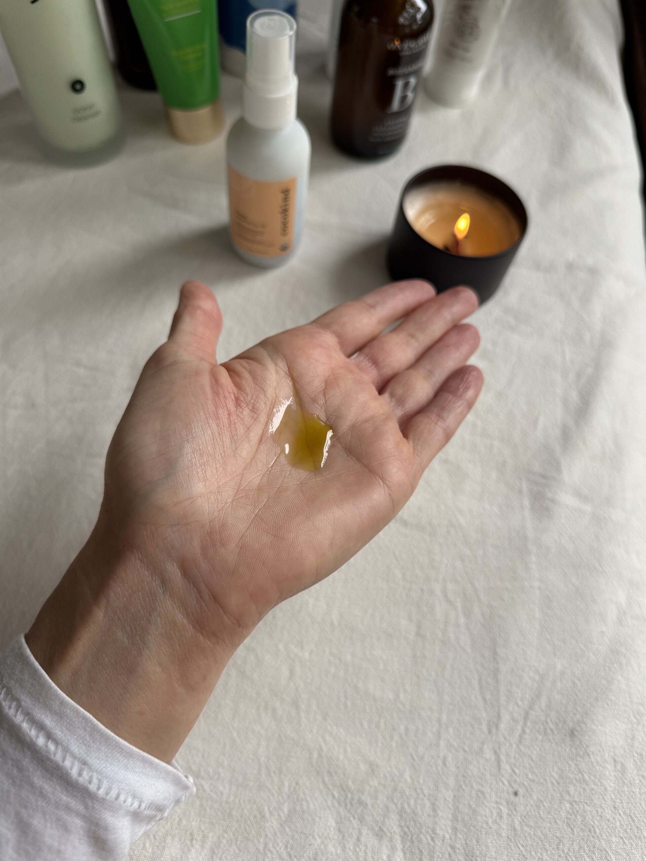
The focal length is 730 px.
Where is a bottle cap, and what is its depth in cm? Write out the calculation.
Pixel: (271, 70)
Opposite edges: (270, 128), (271, 9)
Size in pixels = √((271 - 270)² + (128 - 9)²) = 119 px
Physical size ≈ 5.3 cm
Distance = focal length × physical size / size in pixels = 730 × 5.3 / 119 = 32.5 cm
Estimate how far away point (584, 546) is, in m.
0.347
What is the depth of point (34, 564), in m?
0.319
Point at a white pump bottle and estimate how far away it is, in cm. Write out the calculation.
Pixel: (268, 147)
Opposite edges: (266, 266), (271, 9)
Size in pixels = √((271 - 266)² + (266 - 9)²) = 257 px
Physical size ≈ 12.4 cm
Distance = focal length × physical size / size in pixels = 730 × 12.4 / 257 = 35.2 cm
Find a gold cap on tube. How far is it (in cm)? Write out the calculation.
Pixel: (196, 123)
Opposite edges: (170, 126), (223, 120)
Size in pixels = √((223 - 170)² + (126 - 120)²) = 53 px
Physical size ≈ 3.2 cm
Distance = focal length × physical size / size in pixels = 730 × 3.2 / 53 = 44.1 cm
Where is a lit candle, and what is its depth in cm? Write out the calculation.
Pixel: (457, 230)
Opposite edges: (389, 244), (525, 214)
Size in pixels = √((525 - 389)² + (244 - 214)²) = 139 px
Physical size ≈ 7.7 cm
Distance = focal length × physical size / size in pixels = 730 × 7.7 / 139 = 40.4 cm
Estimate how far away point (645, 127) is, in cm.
51.4
